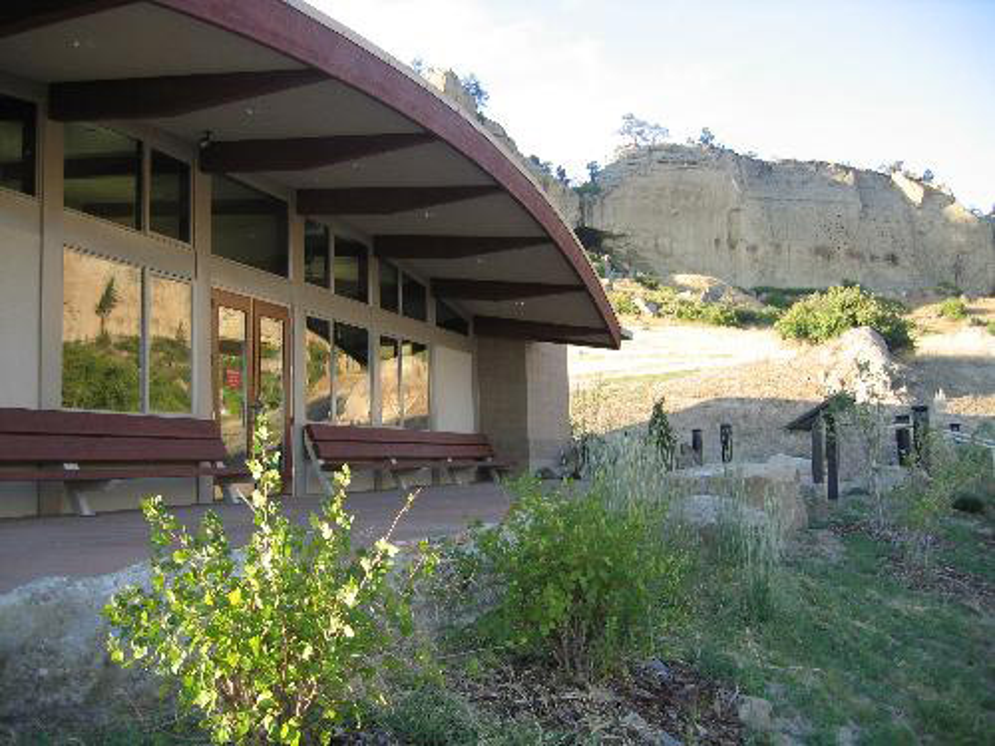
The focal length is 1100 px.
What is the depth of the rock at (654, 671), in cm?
503.5
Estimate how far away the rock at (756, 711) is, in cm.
489.3
